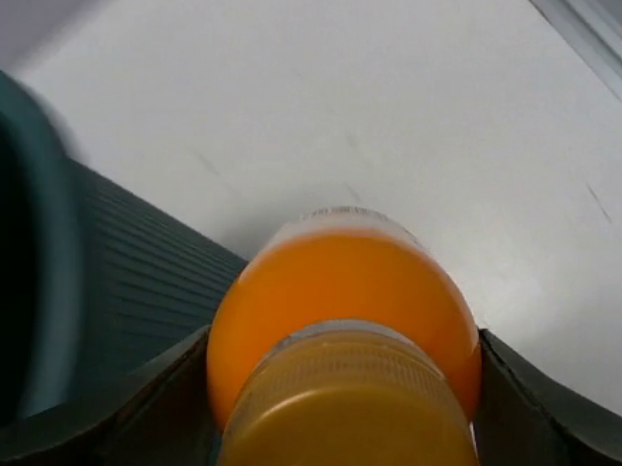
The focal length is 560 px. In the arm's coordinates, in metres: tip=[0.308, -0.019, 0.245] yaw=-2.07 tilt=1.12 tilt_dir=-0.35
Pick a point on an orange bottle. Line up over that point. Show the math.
Orange bottle: at (345, 288)
Going straight down, the gripper lands at: (348, 342)
Gap right in the picture ≈ 0.015 m
Gap up in the picture ≈ 0.007 m
Picture right, in the arm's axes = (cos(yaw), sin(yaw)) = (cos(-2.07), sin(-2.07)) = (-0.479, -0.878)
Picture up, in the arm's axes = (-sin(yaw), cos(yaw)) = (0.878, -0.479)
Move = gap right · picture right + gap up · picture up = 0.015 · (-0.479, -0.878) + 0.007 · (0.878, -0.479) = (-0.001, -0.017) m
Target = tip + move = (0.308, -0.019) + (-0.001, -0.017) = (0.307, -0.036) m
Length of the move = √((-0.001)² + (-0.017)²) = 0.017 m
Lined up to begin with (within 0.02 m)? 0.017 < 0.02, so yes
